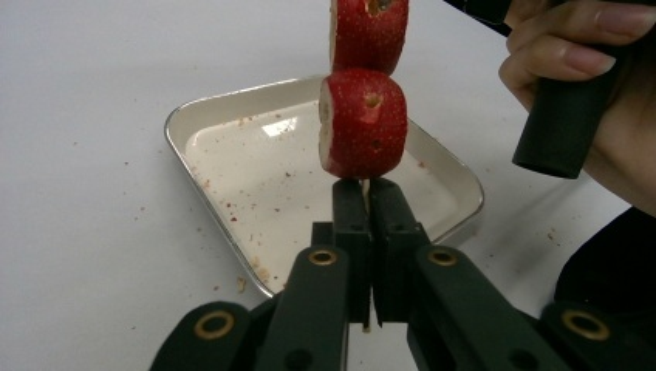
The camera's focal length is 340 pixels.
> How far does the camera sit from the spot at (174, 176)? [m] Reply in plain English.
Close to 0.185m.
> Is it the spot at (54, 147) or the spot at (432, 116) that's farther from the camera? Reply in plain English.
The spot at (432, 116), I'd say.
> please estimate depth for the spot at (34, 226)
[m] Reply in plain English.
About 0.151m.
> The spot at (580, 195) or the spot at (237, 142), which one's closer? Reply in plain English.
The spot at (237, 142), by the look of it.
> Checking: how far is the spot at (65, 110) from my camera right now? [m] Reply in plain English.
I'd estimate 0.203m.
> Taking depth into account, what's the distance between the spot at (432, 116) and the spot at (34, 226)? [m] Reply in plain English.
Looks like 0.268m.
